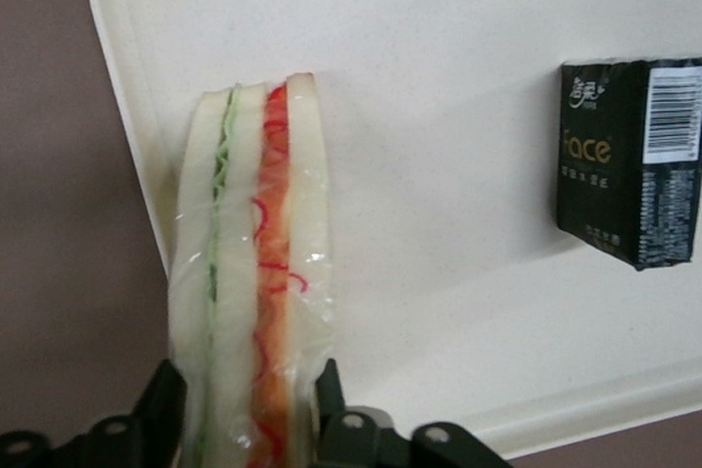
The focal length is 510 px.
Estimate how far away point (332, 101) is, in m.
0.21
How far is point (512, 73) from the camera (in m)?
0.22
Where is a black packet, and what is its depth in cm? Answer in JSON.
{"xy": [632, 161], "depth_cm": 16.9}
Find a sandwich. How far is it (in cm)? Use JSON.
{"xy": [247, 291], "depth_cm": 14.6}
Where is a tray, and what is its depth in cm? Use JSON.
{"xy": [448, 0], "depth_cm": 21.1}
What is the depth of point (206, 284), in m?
0.15
